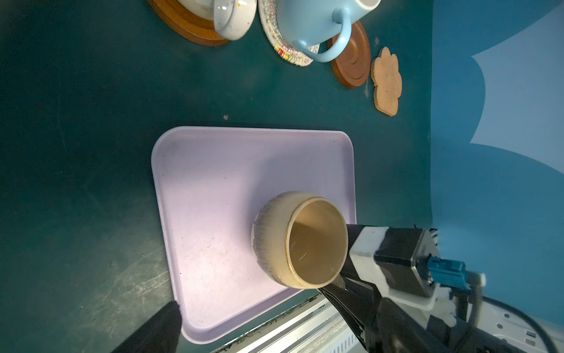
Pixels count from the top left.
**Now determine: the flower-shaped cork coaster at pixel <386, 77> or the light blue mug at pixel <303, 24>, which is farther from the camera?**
The flower-shaped cork coaster.

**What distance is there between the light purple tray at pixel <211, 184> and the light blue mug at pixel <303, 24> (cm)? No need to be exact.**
20 centimetres.

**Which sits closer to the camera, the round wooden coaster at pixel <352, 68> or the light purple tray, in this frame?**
The light purple tray.

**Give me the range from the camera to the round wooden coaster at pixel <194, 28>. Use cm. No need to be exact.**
20 centimetres.

